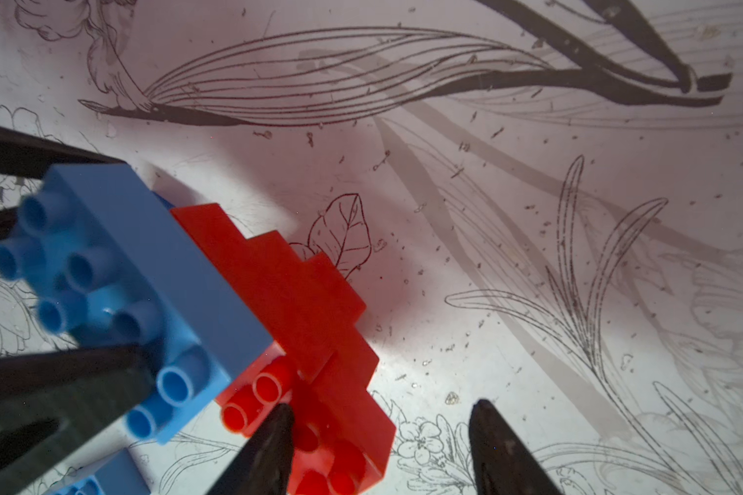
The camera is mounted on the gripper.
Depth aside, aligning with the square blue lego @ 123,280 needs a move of 61 mm left and 44 mm up.
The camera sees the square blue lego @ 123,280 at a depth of 77 mm.
